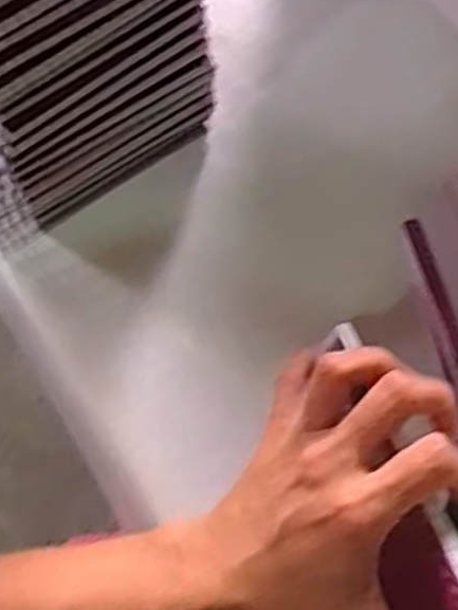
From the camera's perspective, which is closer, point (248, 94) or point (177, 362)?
point (177, 362)

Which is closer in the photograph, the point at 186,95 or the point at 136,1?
the point at 136,1

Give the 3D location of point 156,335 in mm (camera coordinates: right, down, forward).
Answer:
(-39, 14, 470)

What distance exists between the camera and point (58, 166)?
0.45 metres

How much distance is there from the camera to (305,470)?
362 mm

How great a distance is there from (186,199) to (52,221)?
7.9cm

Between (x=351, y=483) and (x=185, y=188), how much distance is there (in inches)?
8.70

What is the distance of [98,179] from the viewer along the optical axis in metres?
0.49

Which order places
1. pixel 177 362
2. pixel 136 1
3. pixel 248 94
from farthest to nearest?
pixel 248 94 → pixel 177 362 → pixel 136 1

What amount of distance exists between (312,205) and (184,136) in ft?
0.30

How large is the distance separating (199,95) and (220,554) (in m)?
0.25

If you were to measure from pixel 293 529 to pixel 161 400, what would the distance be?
0.12 meters

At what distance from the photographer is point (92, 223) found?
500 mm

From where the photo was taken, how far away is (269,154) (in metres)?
0.53

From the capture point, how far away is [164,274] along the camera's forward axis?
48.6 cm

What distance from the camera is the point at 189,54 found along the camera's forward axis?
451mm

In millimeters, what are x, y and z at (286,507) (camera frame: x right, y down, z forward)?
(24, 79, 364)

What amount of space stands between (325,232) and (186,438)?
15.1 centimetres

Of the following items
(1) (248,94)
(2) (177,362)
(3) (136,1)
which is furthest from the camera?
(1) (248,94)

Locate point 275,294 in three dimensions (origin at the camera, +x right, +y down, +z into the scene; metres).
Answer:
(0.027, -0.008, 0.487)

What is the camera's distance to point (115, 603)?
37.0 cm

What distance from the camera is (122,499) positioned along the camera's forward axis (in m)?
0.44

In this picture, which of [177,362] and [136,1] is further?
[177,362]
